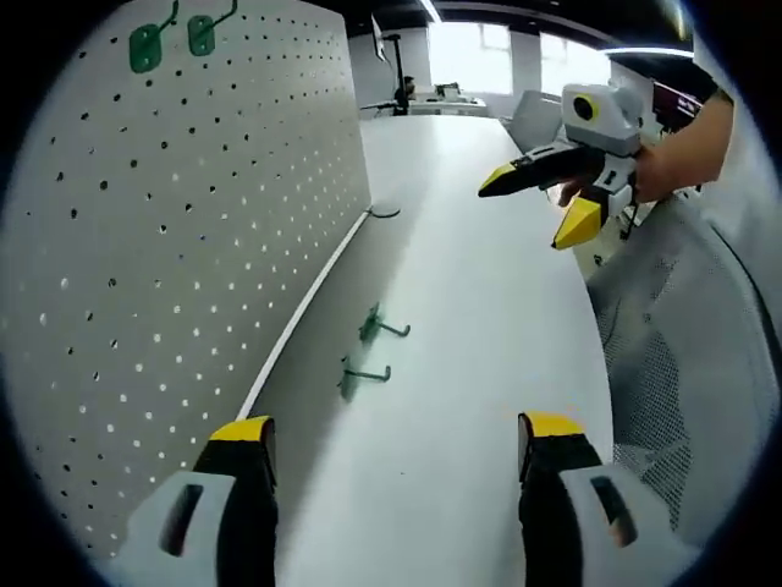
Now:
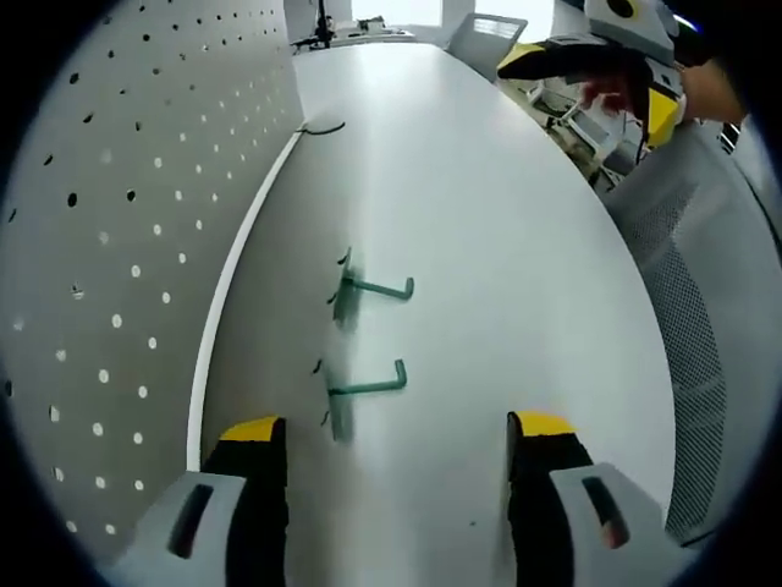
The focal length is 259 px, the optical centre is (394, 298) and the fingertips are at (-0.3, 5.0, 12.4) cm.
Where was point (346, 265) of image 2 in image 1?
[374, 312]
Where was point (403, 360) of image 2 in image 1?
[391, 366]
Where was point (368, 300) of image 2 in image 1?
[382, 333]
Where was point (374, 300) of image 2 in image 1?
[385, 334]
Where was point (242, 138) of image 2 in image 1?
[310, 204]
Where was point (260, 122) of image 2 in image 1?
[328, 191]
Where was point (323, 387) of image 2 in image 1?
[344, 370]
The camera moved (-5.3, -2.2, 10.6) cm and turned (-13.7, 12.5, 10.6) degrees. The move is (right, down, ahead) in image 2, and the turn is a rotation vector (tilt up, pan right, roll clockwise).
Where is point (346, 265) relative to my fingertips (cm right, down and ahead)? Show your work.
In image 1: (374, 312)
Lens distortion: small
Corrected for the turn = (374, 312) rotated by (13.7, -12.5, -10.6) degrees = (312, 258)
Shift in x = 312 - 346 = -34 px
Pixels from centre = 312 - 394 = -82 px
Depth = (focal length · move right - pixels from centre · move ahead) / shift = (259 · (-5.3) - (-82) · 10.6) / (-34) = (-1372.7 - (-869.2)) / (-34) = -503.5 / (-34) = 14.8 cm
Right of the camera = (x - centre x) · depth / focal length = (346 - 394) · 14.8 / 259 = -2.7 cm
Down from the camera = (y - centre y) · depth / focal length = (265 - 298) · 14.8 / 259 = -1.9 cm
Offset = (right, down, depth) - fingertips = (-2.7, -1.9, 14.8) - (-0.3, 5.0, 12.4) = (-2.4, -6.9, 2.4) cm
Is that point where the fingertips would close? no
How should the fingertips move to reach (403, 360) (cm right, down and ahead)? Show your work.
In image 1: (391, 366)
Lens distortion: small
Corrected for the turn = (391, 366) rotated by (13.7, -12.5, -10.6) degrees = (341, 308)
Shift in x = 341 - 403 = -62 px
Pixels from centre = 341 - 394 = -53 px
Depth = (focal length · move right - pixels from centre · move ahead) / shift = (259 · (-5.3) - (-53) · 10.6) / (-62) = (-1372.7 - (-561.8)) / (-62) = -810.9 / (-62) = 13.1 cm
Right of the camera = (x - centre x) · depth / focal length = (403 - 394) · 13.1 / 259 = 0.5 cm
Down from the camera = (y - centre y) · depth / focal length = (360 - 298) · 13.1 / 259 = 3.1 cm
Offset = (right, down, depth) - fingertips = (0.5, 3.1, 13.1) - (-0.3, 5.0, 12.4) = (0.8, -1.9, 0.7) cm
Is that point where the fingertips would close? no
